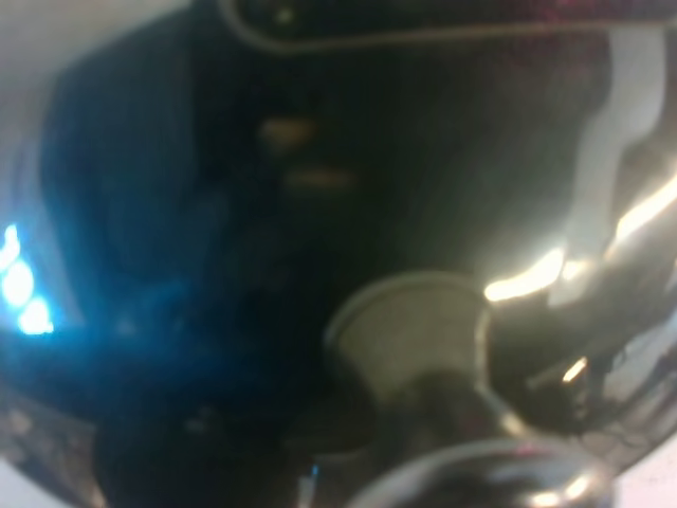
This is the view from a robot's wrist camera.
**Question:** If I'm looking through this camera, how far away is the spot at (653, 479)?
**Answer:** About 20.9 centimeters

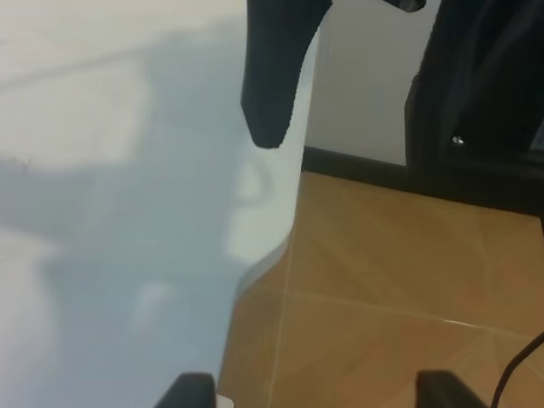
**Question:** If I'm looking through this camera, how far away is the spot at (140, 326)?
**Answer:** About 34.2 centimeters

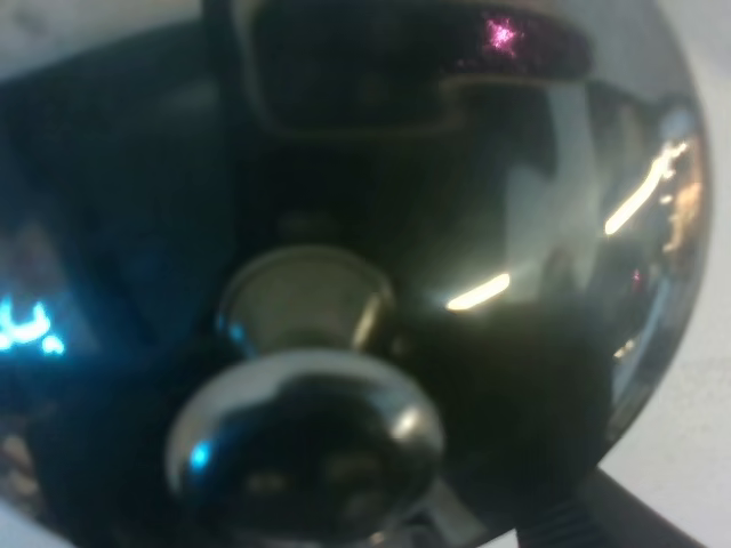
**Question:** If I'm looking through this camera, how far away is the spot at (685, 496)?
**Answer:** About 19.8 centimeters

